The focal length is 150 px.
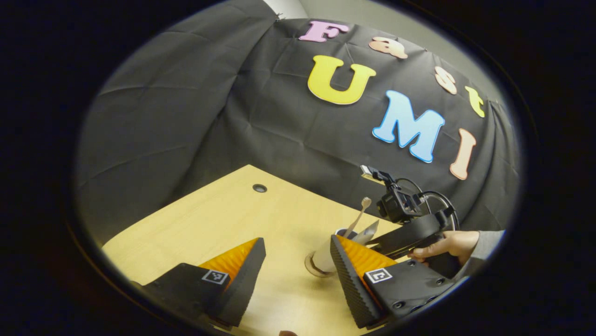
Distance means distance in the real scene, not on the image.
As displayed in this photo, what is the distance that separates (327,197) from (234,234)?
65.2 cm

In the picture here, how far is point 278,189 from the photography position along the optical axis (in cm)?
68.4

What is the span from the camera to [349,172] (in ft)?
2.716

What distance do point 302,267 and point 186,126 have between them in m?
0.950

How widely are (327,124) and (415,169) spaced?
2.051 ft

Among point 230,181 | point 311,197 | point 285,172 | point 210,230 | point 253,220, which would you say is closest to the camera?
point 210,230

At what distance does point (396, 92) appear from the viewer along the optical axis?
0.610 meters

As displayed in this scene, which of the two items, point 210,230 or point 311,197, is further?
point 311,197

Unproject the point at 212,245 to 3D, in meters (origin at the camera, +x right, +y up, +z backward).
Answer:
(-0.224, -0.212, -0.294)

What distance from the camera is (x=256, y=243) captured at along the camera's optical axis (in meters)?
0.126

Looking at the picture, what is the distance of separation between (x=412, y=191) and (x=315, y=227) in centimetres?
70.1

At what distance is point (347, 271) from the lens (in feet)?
0.254

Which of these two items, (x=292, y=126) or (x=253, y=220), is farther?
(x=292, y=126)

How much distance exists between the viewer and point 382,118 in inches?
27.29

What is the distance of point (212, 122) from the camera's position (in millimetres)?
857

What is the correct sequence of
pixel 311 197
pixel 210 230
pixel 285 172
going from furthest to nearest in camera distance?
pixel 285 172 > pixel 311 197 > pixel 210 230

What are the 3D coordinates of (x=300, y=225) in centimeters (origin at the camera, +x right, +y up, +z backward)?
(0.2, -21.3, -50.2)

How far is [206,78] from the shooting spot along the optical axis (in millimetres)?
584

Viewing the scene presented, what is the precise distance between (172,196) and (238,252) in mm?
995

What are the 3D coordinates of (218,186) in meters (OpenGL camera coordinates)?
(-0.324, -0.064, -0.534)

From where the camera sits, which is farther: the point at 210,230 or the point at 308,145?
the point at 308,145

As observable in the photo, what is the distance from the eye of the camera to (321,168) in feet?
2.825

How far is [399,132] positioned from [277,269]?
910 mm
